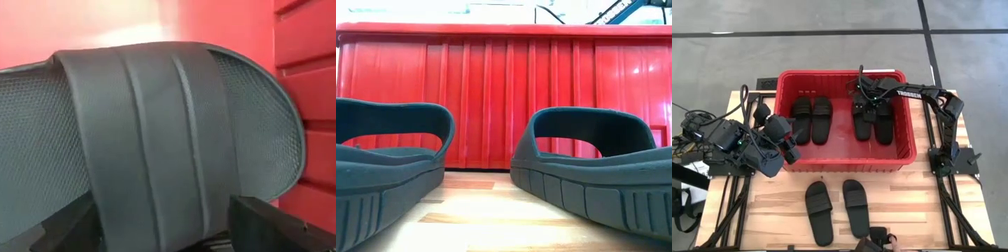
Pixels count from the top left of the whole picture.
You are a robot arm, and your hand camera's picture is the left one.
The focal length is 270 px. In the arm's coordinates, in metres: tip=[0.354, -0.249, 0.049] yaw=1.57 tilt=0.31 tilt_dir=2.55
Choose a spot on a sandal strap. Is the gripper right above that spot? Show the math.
Sandal strap: at (158, 150)
Spot straight below the gripper: (164, 197)
Error right in the picture ≈ -0.004 m
Error up in the picture ≈ 0.020 m
Picture right, in the arm's axes = (cos(yaw), sin(yaw)) = (cos(1.57), sin(1.57)) = (0.001, 1.000)
Picture up, in the arm's axes = (-sin(yaw), cos(yaw)) = (-1.000, 0.001)
Move = error right × picture right + error up × picture up = -0.004 × (0.001, 1.000) + 0.020 × (-1.000, 0.001) = (-0.020, -0.004) m
Goal = tip + move = (0.354, -0.249) + (-0.020, -0.004) = (0.334, -0.253) m
Length of the move = √((-0.020)² + (-0.004)²) = 0.02040 m
Lined up (within 0.02 m)? 0.02040 ≥ 0.02, so no
